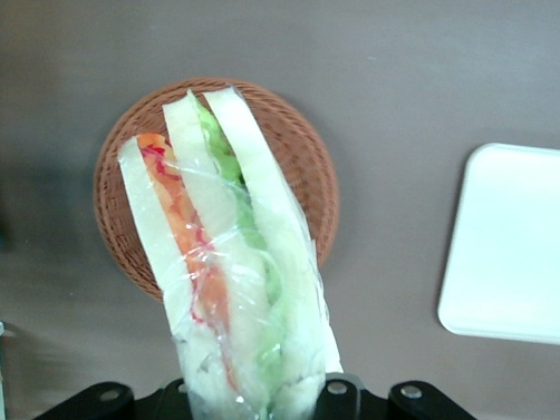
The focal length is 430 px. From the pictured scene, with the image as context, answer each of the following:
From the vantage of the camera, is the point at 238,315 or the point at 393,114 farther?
the point at 393,114

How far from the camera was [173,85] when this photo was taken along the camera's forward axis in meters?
0.501

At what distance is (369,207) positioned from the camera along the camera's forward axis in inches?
22.24

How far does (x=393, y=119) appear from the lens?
535mm

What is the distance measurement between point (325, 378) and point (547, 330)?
610 mm

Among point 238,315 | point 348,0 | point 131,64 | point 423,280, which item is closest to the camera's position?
point 238,315

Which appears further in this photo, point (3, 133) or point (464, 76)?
point (3, 133)

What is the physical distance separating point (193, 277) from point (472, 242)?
0.519 metres

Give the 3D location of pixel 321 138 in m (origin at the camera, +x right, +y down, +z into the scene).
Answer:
(0.054, -0.090, 0.547)

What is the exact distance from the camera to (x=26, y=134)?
1.870 ft

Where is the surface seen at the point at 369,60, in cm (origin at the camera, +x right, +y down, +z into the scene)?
(11.0, -18.1, 52.0)

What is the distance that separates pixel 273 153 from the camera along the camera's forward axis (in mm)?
542

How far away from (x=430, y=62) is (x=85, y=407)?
52.1 cm

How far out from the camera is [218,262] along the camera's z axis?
13.0cm

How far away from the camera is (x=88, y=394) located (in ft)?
0.368

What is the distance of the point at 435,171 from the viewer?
54.8 cm

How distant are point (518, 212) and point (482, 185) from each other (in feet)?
0.205

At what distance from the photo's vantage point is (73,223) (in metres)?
0.596

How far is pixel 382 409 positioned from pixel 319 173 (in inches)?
15.94

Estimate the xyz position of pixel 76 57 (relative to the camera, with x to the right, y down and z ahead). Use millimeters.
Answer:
(-249, -188, 543)

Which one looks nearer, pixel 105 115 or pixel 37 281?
pixel 105 115

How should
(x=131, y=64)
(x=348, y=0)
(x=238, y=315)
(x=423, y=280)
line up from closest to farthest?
(x=238, y=315) < (x=348, y=0) < (x=131, y=64) < (x=423, y=280)

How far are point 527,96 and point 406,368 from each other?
1.328 feet
